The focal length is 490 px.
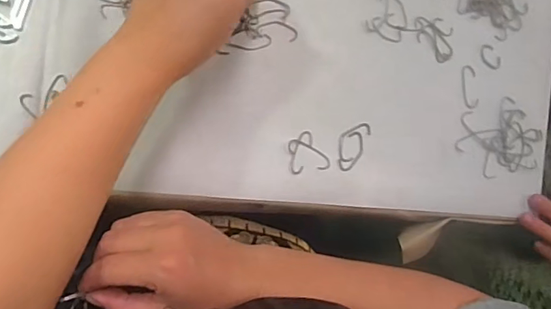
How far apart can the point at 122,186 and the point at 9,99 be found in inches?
4.57

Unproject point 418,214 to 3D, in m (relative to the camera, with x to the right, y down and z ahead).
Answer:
(0.136, 0.057, 0.466)

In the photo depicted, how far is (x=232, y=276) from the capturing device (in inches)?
13.45

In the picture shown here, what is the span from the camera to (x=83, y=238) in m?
0.31

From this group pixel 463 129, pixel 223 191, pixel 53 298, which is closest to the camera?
pixel 53 298

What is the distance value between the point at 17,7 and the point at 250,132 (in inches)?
8.54

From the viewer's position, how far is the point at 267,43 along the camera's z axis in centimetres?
43.4

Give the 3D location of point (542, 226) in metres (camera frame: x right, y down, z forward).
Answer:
(0.250, 0.067, 0.456)

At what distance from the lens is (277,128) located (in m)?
0.44

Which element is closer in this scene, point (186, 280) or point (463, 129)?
point (186, 280)

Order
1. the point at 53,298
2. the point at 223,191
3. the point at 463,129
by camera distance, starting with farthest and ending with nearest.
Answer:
1. the point at 463,129
2. the point at 223,191
3. the point at 53,298

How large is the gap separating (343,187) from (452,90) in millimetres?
143

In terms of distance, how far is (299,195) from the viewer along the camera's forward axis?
440 millimetres

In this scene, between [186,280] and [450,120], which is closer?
[186,280]

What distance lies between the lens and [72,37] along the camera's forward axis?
40.8 centimetres

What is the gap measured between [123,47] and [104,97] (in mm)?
36

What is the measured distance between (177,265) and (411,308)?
0.594ft

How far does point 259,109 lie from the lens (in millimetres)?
435

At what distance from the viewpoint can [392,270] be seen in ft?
1.30

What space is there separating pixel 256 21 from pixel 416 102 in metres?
0.17

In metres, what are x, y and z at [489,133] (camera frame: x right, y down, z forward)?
(0.207, -0.021, 0.470)

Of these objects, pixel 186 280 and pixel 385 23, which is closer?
pixel 186 280

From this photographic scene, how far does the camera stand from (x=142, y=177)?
0.41 m
